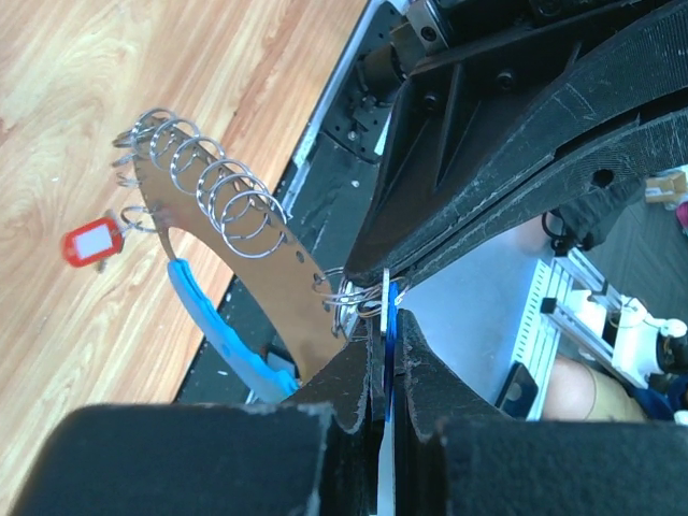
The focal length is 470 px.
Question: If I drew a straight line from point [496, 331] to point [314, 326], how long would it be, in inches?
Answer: Roughly 23 in.

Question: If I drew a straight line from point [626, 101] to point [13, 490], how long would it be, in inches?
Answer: Roughly 18 in.

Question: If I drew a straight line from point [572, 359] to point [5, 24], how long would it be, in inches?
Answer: Roughly 36 in.

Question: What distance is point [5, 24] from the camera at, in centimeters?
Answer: About 37 cm.

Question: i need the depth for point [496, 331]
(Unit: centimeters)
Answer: About 70 cm.

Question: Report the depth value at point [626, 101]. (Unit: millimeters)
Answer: Estimated at 118 mm.

